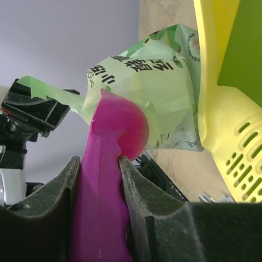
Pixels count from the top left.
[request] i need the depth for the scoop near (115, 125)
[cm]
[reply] 16.9 centimetres.
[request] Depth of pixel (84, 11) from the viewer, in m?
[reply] It's roughly 0.816 metres from the lens.
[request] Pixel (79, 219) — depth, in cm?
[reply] About 9.0 centimetres from the camera.
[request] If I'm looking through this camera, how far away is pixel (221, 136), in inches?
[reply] Maybe 8.9 inches.
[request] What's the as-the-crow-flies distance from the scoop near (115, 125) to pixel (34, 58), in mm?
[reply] It comes to 774 millimetres.
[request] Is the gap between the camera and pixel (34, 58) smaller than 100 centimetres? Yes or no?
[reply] Yes.
